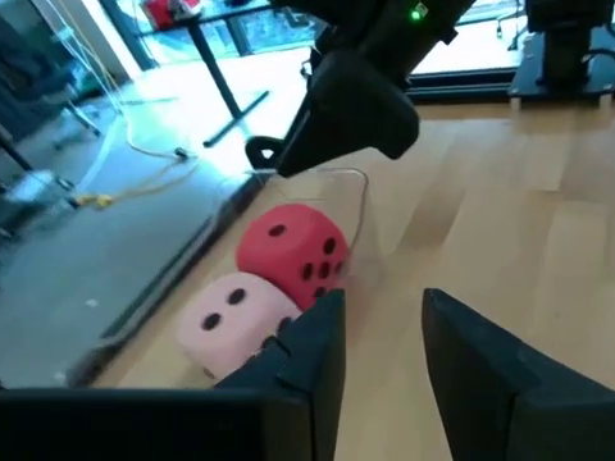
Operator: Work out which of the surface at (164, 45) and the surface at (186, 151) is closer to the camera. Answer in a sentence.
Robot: Of the two, the surface at (164, 45) and the surface at (186, 151), the one nearest the camera is the surface at (186, 151).
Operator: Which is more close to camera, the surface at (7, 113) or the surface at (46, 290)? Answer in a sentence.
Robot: Out of the surface at (7, 113) and the surface at (46, 290), closest to the camera is the surface at (46, 290).
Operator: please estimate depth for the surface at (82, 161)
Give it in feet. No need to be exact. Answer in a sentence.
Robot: From the look of it, the surface at (82, 161) is 11 feet from the camera.
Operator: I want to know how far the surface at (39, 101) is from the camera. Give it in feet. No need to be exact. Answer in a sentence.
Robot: The z-distance from the camera to the surface at (39, 101) is 11 feet.
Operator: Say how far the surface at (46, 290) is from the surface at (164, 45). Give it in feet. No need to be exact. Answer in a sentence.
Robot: The distance of the surface at (46, 290) from the surface at (164, 45) is about 8 feet.
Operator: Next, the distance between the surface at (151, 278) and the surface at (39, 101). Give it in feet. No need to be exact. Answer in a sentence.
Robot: Taking depth into account, the surface at (151, 278) and the surface at (39, 101) are 8 feet apart.
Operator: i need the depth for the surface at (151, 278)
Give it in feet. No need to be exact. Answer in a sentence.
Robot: From the look of it, the surface at (151, 278) is 6 feet from the camera.
